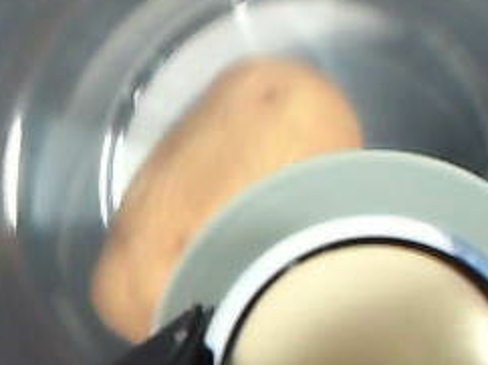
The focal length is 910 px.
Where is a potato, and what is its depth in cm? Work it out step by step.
Pixel: (269, 111)
Opposite edges: (91, 286), (325, 79)
Size in the image = √((325 − 91)² + (286 − 79)²) = 312 px
True size ≈ 9.1 cm
Distance from the camera = focal length × true size ÷ size in the image = 910 × 9.1 ÷ 312 = 26.5 cm
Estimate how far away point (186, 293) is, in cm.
12.3
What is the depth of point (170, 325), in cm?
11.8
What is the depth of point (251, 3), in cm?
28.9
